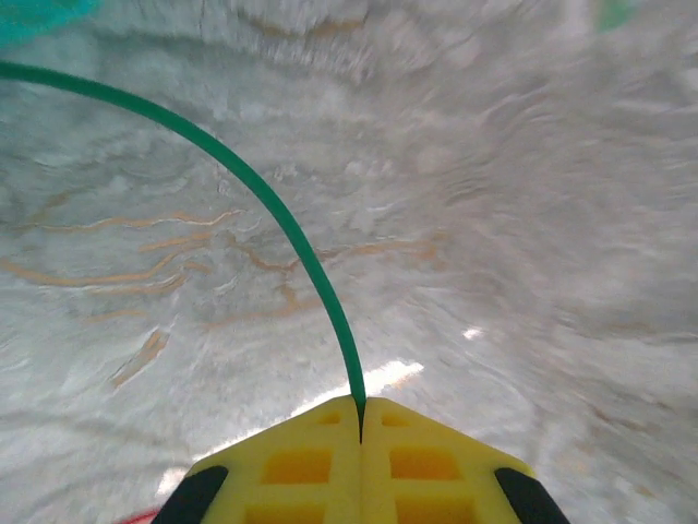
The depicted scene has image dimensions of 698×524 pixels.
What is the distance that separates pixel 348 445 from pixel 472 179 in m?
0.111

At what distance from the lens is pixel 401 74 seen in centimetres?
14.2

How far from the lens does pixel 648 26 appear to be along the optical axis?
15.6 cm

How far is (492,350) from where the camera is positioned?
16.5 centimetres

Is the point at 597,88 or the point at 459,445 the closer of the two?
the point at 459,445

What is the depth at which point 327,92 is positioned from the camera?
0.454ft

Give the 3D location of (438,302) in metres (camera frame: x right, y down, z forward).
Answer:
(0.031, 0.015, 0.157)

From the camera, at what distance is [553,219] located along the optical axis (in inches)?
6.35

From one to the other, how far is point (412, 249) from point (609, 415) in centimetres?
11.6

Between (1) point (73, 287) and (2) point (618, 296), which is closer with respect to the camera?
(1) point (73, 287)

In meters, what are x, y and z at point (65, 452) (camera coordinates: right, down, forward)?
(-0.095, 0.063, 0.140)

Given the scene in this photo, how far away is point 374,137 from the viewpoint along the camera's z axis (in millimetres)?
143

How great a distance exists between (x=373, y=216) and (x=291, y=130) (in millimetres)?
39

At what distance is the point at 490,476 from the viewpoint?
0.060 meters

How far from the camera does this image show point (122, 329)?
5.41 inches

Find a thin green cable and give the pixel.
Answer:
(274, 209)

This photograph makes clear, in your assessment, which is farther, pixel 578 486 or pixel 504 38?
pixel 578 486

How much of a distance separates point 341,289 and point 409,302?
2.5 cm
